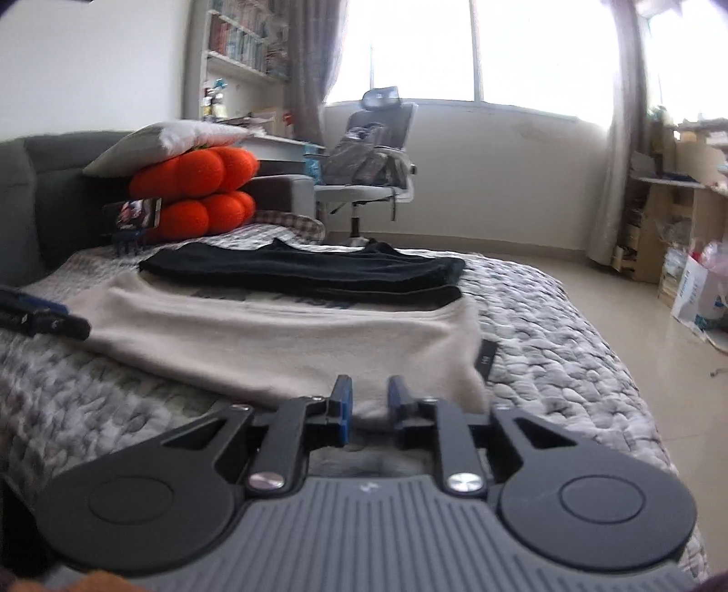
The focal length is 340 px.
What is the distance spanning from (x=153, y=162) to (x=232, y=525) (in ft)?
2.906

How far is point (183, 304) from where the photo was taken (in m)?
0.266

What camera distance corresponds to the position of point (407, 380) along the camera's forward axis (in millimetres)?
163

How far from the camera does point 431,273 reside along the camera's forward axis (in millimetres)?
297

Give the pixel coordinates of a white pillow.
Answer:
(168, 141)

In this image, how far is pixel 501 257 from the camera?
214.2cm

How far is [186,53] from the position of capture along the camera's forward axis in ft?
3.917

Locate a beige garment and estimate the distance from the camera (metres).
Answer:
[282, 337], 0.212 metres

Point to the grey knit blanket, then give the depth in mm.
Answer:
(546,328), 256 mm

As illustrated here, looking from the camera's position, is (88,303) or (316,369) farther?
(88,303)

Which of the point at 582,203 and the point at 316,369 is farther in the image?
the point at 582,203

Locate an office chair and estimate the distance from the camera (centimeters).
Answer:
(396, 121), 173.3 centimeters

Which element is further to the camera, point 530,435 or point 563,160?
point 563,160

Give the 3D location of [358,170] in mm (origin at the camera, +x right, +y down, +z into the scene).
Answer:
(-37, -692, 1686)

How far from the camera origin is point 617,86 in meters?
1.469

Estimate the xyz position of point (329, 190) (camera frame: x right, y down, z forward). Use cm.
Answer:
(-17.9, -54.3, 158.5)

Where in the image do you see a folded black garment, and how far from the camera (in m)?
(309, 270), 0.345 m

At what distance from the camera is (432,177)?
2.239m

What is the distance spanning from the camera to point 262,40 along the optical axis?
1.635m

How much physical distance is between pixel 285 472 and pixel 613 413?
0.617 feet

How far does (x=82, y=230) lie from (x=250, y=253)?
67.8cm

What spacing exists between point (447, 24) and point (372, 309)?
2.662m
